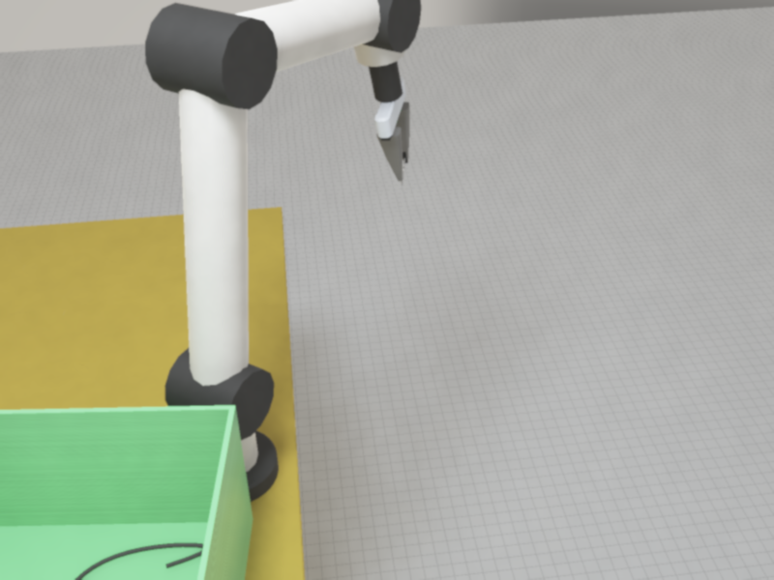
> Order the surface at (3, 127) and the surface at (392, 162) by distance to the camera: which is closest? Reply in plain English.
Of the two, the surface at (3, 127) and the surface at (392, 162), the one nearest the camera is the surface at (392, 162).
> Order the surface at (158, 500) and the surface at (459, 197) by distance to the camera: which is closest? Reply in plain English.
Of the two, the surface at (158, 500) and the surface at (459, 197), the one nearest the camera is the surface at (158, 500).
> Order the surface at (278, 325) and the surface at (195, 326) by distance to the camera: which is closest? Reply in plain English.
Of the two, the surface at (278, 325) and the surface at (195, 326), the one nearest the camera is the surface at (195, 326).
> Where along the depth axis is the surface at (72, 394), counting from the camera? Reply in plain English.
The camera is separated from the surface at (72, 394) by 1.50 m.
> How far off is the surface at (195, 326) from the surface at (459, 197)? Reply in plain English.
As the crow flies, the surface at (459, 197) to the surface at (195, 326) is 2.46 m.
